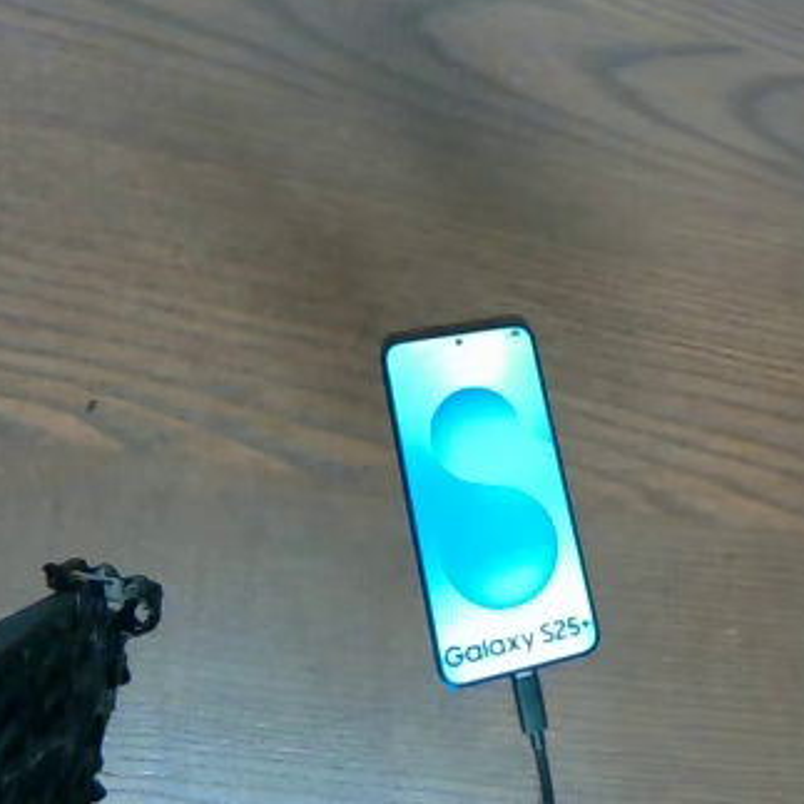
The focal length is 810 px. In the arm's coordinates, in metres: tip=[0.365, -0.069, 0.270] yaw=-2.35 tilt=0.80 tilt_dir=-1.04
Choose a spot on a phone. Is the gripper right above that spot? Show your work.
Phone: pixel (511, 613)
Where the gripper would land: (337, 620)
Error right in the picture ≈ 0.076 m
Error up in the picture ≈ 0.004 m
Picture right, in the arm's axes = (cos(yaw), sin(yaw)) = (cos(-2.35), sin(-2.35)) = (-0.703, -0.711)
Picture up, in the arm's axes = (-sin(yaw), cos(yaw)) = (0.711, -0.703)
Move = error right × picture right + error up × picture up = 0.076 × (-0.703, -0.711) + 0.004 × (0.711, -0.703) = (-0.051, -0.057) m
New position = tip + move = (0.365, -0.069) + (-0.051, -0.057) = (0.314, -0.126) m
Distance to move = √((-0.051)² + (-0.057)²) = 0.076 m
Lined up (within 0.02 m)? 0.076 ≥ 0.02, so no
